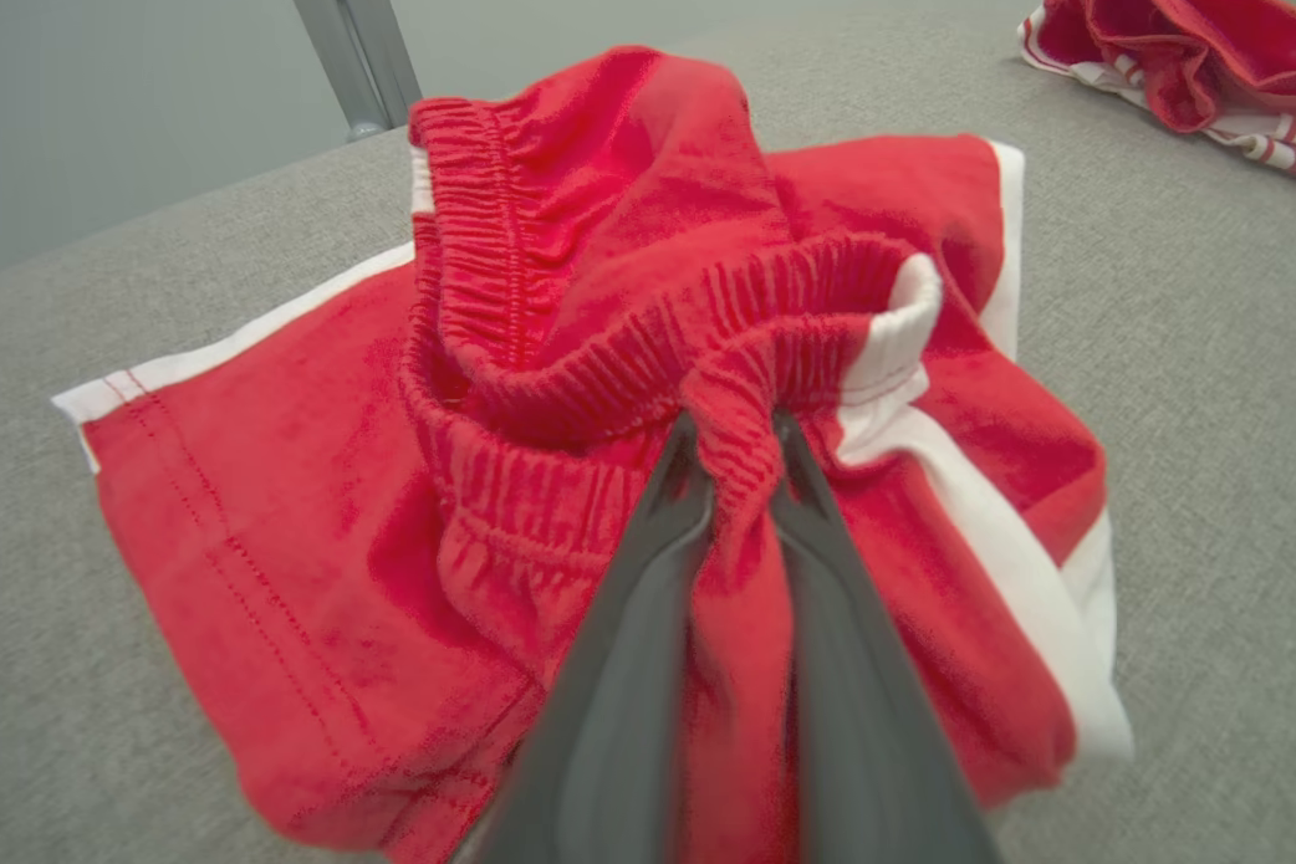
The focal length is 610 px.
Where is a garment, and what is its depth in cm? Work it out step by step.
Pixel: (373, 476)
Edges: (151, 605), (1020, 369)
Apparent size = sqrt((1020 - 151)^2 + (605 - 369)^2) = 900 px
Physical size ≈ 18.0 cm
Distance = focal length * physical size / apparent size = 610 * 18.0 / 900 = 12.2 cm
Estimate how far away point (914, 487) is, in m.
0.091
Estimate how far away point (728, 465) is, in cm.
8.2
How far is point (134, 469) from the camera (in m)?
0.141
